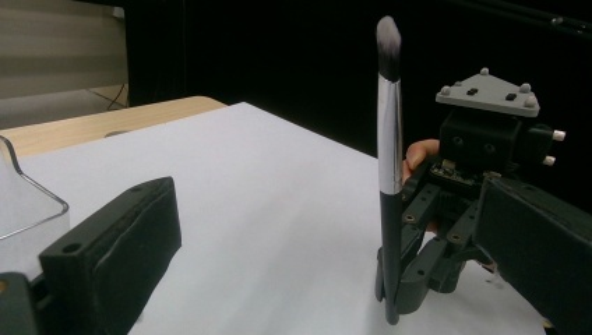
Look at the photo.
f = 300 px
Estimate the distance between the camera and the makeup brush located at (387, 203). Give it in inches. 4.1 inches.
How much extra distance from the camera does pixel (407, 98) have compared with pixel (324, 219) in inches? 27.7 inches.
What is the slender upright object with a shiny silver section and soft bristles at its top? A makeup brush
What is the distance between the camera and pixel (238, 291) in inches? 9.0 inches.
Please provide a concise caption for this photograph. Gripper holding a brush above a white surface
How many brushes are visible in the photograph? There is one brush visible.
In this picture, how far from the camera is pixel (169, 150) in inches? 14.7 inches.
